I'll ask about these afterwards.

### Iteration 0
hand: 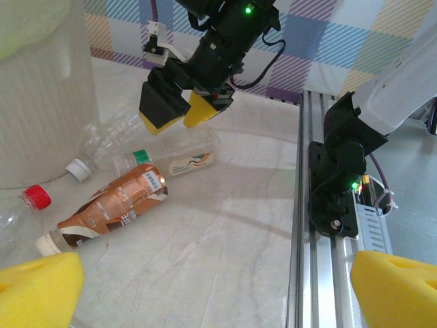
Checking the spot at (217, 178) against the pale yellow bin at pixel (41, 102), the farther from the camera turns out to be the spot at (217, 178).
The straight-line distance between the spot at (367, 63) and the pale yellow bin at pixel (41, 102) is 0.649 m.
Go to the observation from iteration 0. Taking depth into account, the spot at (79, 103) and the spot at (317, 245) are 0.384 m apart.
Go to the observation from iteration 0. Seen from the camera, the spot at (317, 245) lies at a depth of 0.379 m.

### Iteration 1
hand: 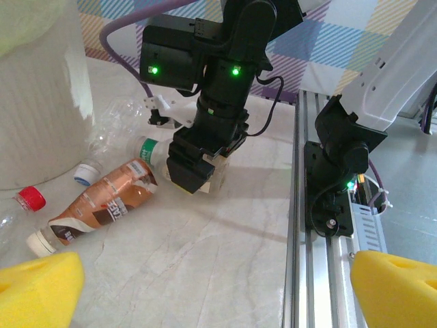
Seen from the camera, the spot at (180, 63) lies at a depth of 0.269 m.
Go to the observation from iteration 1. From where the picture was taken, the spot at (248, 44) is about 0.248 m away.
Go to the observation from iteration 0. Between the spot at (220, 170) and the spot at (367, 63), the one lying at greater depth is the spot at (367, 63).

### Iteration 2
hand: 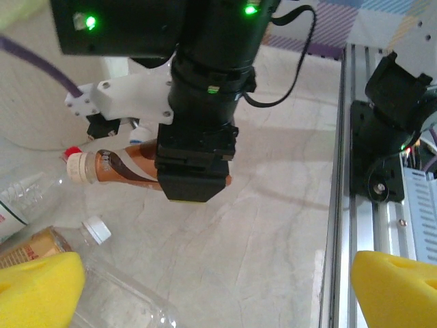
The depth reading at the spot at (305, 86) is 0.513 m.
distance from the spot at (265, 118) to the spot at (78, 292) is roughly 0.408 m
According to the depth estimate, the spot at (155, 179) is 0.254 m from the camera.
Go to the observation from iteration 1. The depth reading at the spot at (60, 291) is 0.080 m.
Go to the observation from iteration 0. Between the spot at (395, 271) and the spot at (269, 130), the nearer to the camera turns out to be the spot at (395, 271).
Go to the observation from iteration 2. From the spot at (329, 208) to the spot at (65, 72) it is 0.369 m.
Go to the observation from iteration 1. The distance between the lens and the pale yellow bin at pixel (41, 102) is 0.312 m.
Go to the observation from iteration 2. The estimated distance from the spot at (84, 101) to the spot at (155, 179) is 0.093 m.
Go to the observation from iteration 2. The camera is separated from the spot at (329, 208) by 0.358 m.
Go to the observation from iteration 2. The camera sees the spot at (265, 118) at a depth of 0.456 m.
